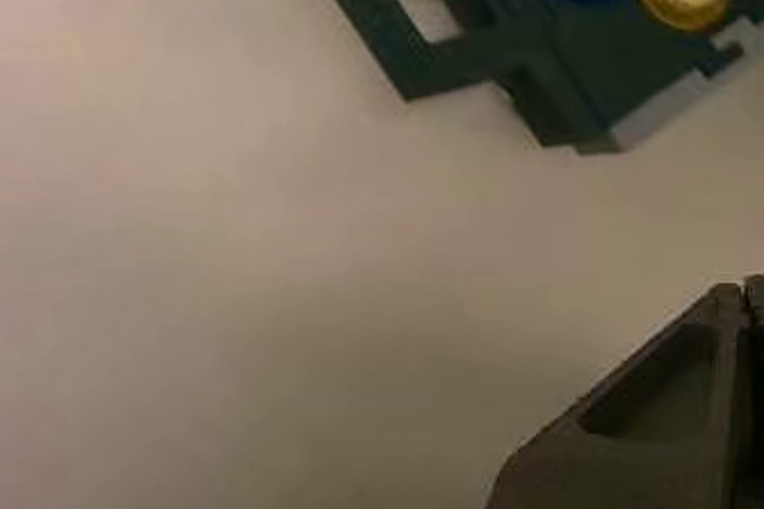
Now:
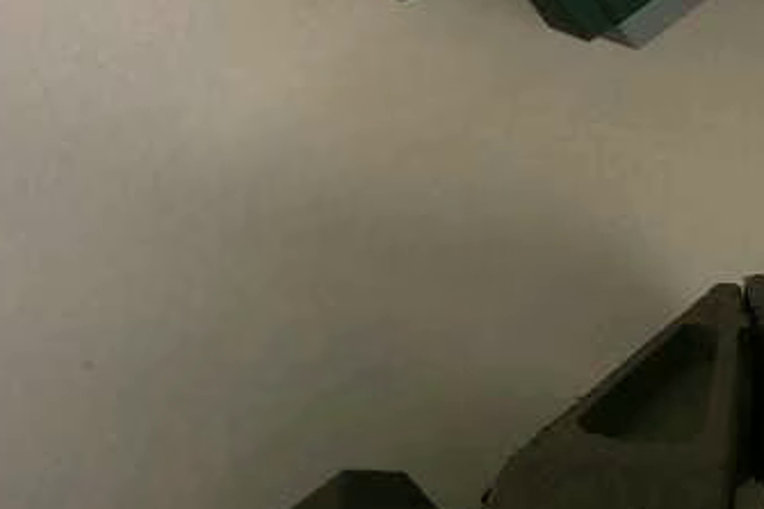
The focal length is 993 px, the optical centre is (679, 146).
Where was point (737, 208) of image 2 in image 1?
hidden
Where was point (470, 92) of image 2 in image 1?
[465, 210]
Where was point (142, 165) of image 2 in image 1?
[143, 272]
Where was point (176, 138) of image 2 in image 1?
[179, 246]
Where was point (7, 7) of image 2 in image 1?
[33, 117]
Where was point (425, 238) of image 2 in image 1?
[414, 353]
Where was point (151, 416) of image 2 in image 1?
out of view
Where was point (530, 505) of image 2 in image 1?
on the gripper
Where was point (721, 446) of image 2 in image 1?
on the gripper
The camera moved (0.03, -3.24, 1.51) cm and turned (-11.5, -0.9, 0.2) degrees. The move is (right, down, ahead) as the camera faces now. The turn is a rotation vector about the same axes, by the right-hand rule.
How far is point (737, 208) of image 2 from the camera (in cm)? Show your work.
Match in image 1: hidden, so can't triangulate
Estimated depth: about 41.3 cm
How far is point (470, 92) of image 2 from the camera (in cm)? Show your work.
Match in image 1: (465, 210)
Lens distortion: small
Corrected for the turn = (465, 210) rotated by (11.5, 0.9, -0.2) degrees = (480, 11)
Parallax in y = 11 - 92 = -81 px
Pixels from centre = 11 - 146 = -135 px
Depth = (focal length * move down - pixels from centre * move ahead) / parallax = (993 * (-3.24) - (-135) * 1.51) / (-81) = (-3217.32 - (-203.85)) / (-81) = -3013.47 / (-81) = 37.2 cm
